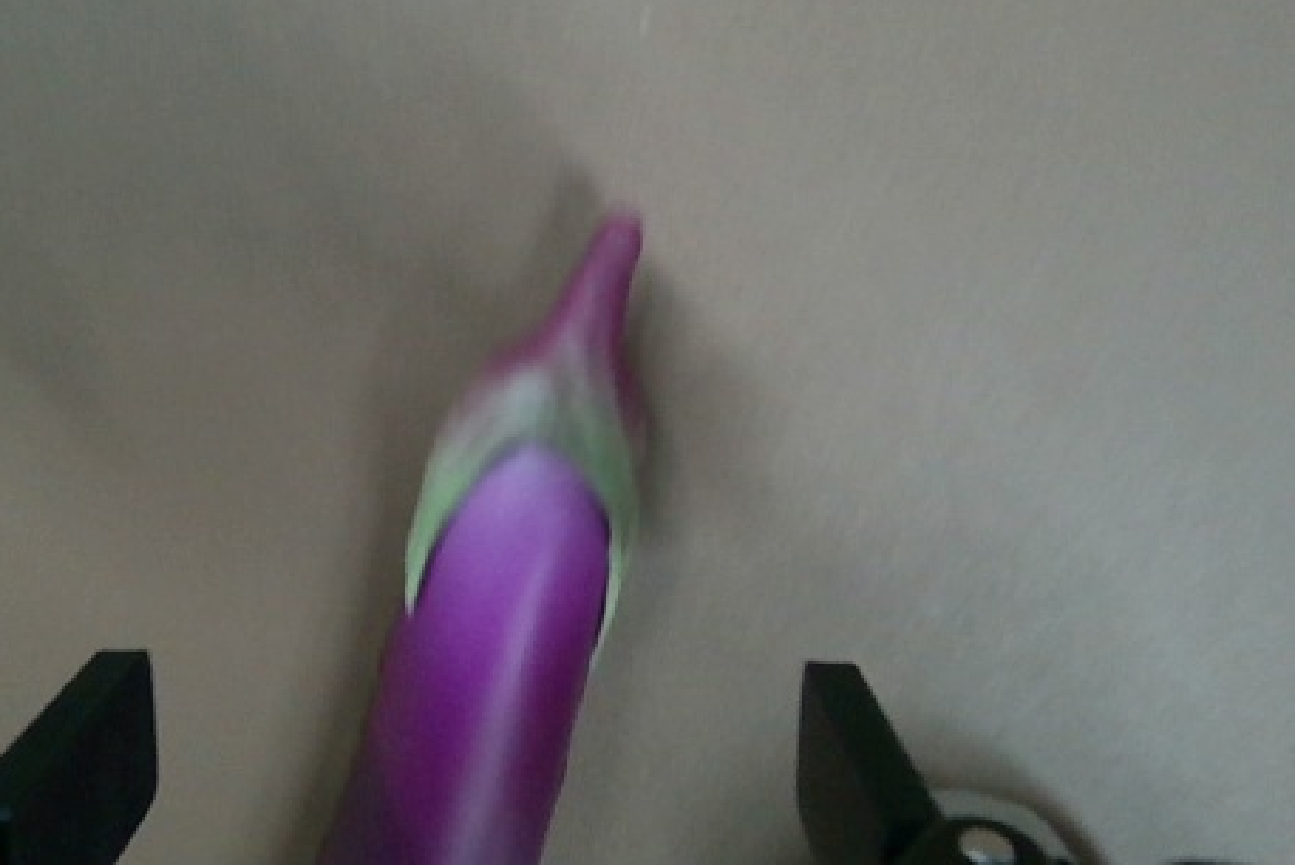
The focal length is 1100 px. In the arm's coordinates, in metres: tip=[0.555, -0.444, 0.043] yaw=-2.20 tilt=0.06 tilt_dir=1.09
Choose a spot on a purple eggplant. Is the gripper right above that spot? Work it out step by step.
Purple eggplant: at (522, 520)
Where the gripper would land: (484, 704)
Gap right in the picture ~ 0.007 m
Gap up in the picture ~ 0.031 m
Picture right, in the arm's axes = (cos(yaw), sin(yaw)) = (cos(-2.20), sin(-2.20)) = (-0.589, -0.808)
Picture up, in the arm's axes = (-sin(yaw), cos(yaw)) = (0.808, -0.589)
Move = gap right * picture right + gap up * picture up = 0.007 * (-0.589, -0.808) + 0.031 * (0.808, -0.589) = (0.021, -0.024) m
Target = tip + move = (0.555, -0.444) + (0.021, -0.024) = (0.576, -0.468) m
Distance to move = sqrt(0.021**2 + (-0.024)**2) = 0.032 m
Lined up (within 0.02 m)? 0.032 >= 0.02, so no
